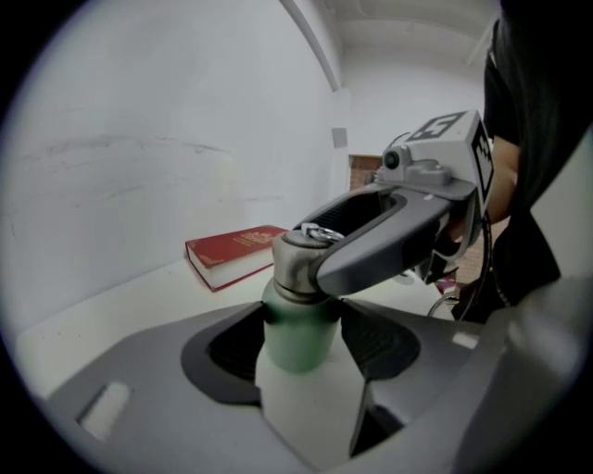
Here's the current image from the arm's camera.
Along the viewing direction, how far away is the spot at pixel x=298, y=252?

Somewhere near 7.5 centimeters.

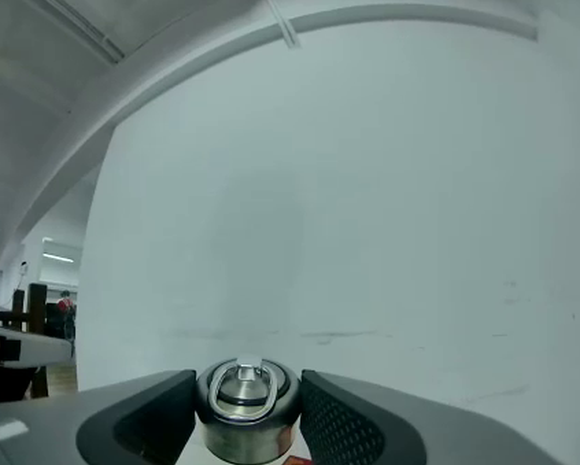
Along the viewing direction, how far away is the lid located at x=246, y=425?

Somewhere near 5.8 centimeters.

